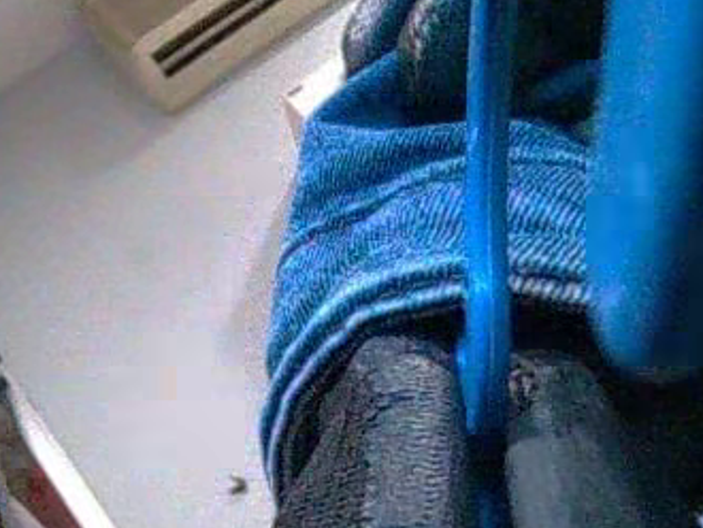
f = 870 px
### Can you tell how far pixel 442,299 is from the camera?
Roughly 3.5 inches.

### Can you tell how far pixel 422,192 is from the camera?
Roughly 4.5 inches.

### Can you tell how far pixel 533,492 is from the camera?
Roughly 2.5 inches.

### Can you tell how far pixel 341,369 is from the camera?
Roughly 3.7 inches.

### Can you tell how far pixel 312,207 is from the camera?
Roughly 5.0 inches.

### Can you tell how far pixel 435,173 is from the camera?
Roughly 4.7 inches.

